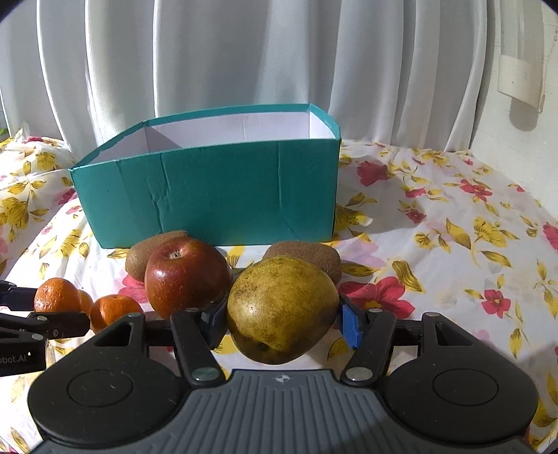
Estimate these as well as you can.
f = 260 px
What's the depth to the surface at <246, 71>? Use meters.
It's 0.413 m away.
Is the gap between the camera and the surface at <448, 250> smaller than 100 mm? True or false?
False.
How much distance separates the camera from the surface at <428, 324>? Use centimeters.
Maybe 7.7 cm.
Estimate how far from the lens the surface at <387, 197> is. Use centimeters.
Its depth is about 33.2 cm.
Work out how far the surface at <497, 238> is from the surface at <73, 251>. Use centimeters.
55.9 cm or so.
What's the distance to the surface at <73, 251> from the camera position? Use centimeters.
Depth: 25.5 cm.
